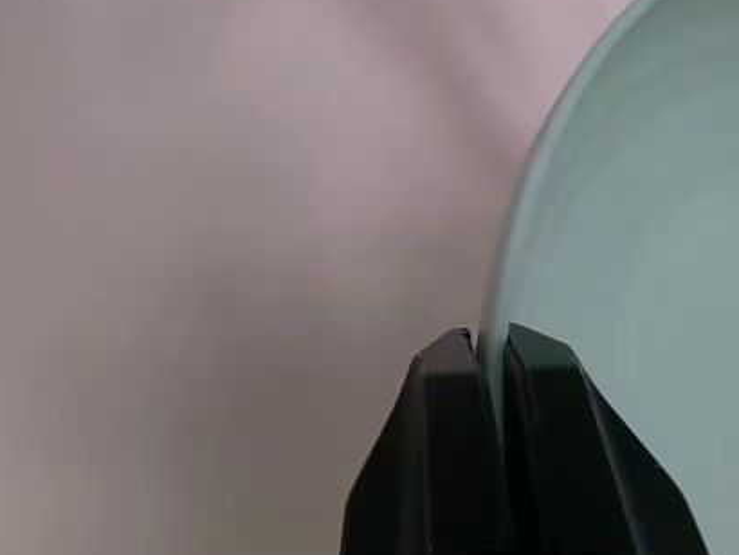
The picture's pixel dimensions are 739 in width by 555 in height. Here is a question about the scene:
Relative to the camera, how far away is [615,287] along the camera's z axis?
12.3 cm

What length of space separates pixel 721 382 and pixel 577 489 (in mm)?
77

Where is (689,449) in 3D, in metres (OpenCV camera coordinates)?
(0.056, 0.030, 0.121)

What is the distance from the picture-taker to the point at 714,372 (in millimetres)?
127

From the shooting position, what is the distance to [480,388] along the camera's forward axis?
76 millimetres

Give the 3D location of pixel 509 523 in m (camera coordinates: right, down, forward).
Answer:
(0.013, 0.023, 0.064)

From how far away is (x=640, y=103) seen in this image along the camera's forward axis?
0.399 feet

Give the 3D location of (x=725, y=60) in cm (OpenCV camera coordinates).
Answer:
(6.6, -4.0, 12.8)

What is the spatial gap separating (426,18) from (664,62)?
0.224 meters

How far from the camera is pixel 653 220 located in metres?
0.127

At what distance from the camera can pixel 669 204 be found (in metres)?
0.129

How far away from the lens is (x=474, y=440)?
71 millimetres

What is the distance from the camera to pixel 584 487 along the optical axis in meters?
0.066

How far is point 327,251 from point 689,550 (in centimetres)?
17.0

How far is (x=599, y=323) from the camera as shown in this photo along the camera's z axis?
121 millimetres

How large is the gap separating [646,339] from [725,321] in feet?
0.064
